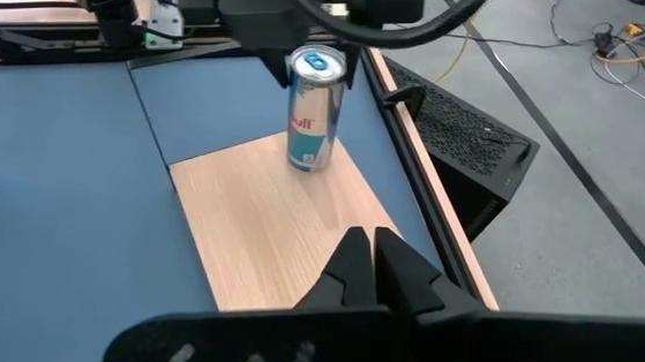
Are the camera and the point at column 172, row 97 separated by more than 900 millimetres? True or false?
False.
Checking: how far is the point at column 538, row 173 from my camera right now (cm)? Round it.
Its depth is about 163 centimetres.
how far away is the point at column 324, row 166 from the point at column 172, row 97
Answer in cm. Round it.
About 27 centimetres.
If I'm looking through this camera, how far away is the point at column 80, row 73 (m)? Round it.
0.55 metres from the camera.
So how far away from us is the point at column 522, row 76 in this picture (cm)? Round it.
I'd say 204 centimetres.
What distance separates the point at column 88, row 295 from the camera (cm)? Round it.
Approximately 37 centimetres.
